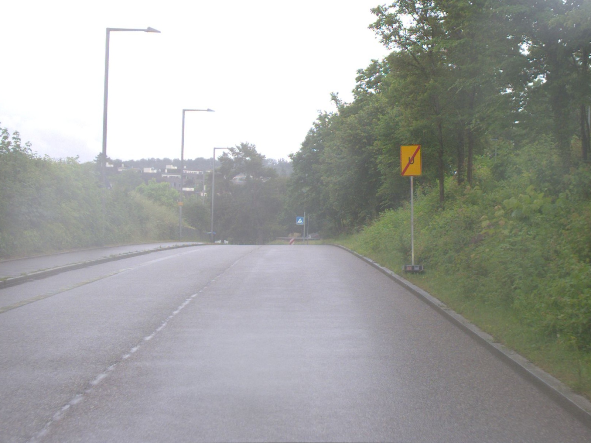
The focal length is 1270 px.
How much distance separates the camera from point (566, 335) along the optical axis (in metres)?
12.4

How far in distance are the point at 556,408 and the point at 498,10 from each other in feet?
50.1

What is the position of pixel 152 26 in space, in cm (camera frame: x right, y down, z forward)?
(-533, -724, 4716)

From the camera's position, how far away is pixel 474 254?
21.1 meters

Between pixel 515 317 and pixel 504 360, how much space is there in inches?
99.0

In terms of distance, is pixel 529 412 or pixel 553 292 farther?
pixel 553 292

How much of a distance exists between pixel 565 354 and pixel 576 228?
6.52 meters

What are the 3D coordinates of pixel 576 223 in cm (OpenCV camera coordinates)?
(389, 3, 1751)

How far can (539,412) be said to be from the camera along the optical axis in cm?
903

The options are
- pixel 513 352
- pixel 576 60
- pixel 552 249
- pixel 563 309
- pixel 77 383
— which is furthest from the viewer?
pixel 576 60

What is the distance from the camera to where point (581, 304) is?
509 inches

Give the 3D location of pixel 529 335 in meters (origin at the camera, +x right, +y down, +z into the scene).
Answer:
(2.35, 1.13, 12.75)

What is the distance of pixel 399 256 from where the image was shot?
106 feet

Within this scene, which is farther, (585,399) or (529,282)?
(529,282)

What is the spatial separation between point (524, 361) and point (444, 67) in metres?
24.2

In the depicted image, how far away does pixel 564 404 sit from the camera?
940 centimetres

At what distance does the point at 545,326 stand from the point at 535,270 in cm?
304

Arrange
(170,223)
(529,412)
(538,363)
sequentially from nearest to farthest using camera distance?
(529,412) → (538,363) → (170,223)

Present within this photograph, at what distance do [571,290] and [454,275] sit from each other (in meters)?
9.21

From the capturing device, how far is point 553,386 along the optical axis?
10166 mm

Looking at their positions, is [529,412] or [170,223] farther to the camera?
[170,223]

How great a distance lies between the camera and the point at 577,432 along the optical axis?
8.31m

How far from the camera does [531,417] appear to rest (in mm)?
8875
